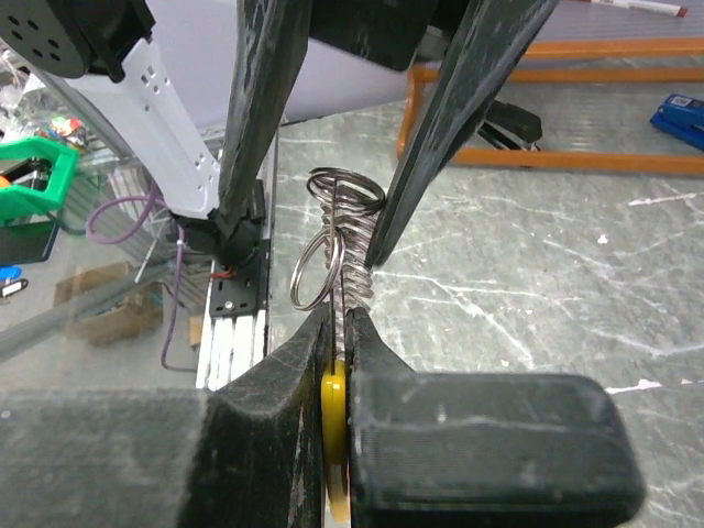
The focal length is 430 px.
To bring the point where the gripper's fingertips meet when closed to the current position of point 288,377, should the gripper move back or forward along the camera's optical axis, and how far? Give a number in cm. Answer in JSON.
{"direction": "back", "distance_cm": 6.5}

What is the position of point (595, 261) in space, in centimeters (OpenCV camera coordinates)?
(28.8, 0.0, 52.6)

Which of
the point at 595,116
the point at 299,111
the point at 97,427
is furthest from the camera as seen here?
the point at 299,111

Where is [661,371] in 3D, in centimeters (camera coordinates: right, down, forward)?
(31.9, 11.7, 45.3)

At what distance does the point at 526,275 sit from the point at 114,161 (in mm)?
753

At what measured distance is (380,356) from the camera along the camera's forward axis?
0.10 m

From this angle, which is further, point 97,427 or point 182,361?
point 182,361

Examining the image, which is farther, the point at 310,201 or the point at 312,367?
the point at 310,201

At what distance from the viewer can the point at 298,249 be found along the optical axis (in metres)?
0.63

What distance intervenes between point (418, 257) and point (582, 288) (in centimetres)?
20.2

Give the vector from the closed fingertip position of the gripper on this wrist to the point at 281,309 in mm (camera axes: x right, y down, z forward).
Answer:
(-104, 49, 434)

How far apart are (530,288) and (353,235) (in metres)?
0.43

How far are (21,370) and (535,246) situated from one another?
751 mm

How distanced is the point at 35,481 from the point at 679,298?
59.6cm

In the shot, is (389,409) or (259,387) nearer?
(389,409)

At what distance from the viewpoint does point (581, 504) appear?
1.12 inches

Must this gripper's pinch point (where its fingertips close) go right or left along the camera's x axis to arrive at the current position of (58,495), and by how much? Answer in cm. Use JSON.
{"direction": "left", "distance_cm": 1.7}

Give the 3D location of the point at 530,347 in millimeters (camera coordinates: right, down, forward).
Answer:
(195, 98, 493)

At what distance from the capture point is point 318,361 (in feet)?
0.32

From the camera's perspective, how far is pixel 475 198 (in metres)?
0.60

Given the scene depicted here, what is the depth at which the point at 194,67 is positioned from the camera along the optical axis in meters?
0.71

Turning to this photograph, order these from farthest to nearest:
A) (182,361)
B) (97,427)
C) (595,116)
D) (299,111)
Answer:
(299,111)
(595,116)
(182,361)
(97,427)

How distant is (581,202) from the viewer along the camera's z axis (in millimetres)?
568

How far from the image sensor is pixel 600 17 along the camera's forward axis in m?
0.51

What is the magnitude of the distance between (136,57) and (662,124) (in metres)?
0.64

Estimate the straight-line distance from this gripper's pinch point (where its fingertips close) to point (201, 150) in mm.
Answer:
370

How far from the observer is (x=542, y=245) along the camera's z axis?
55.0cm
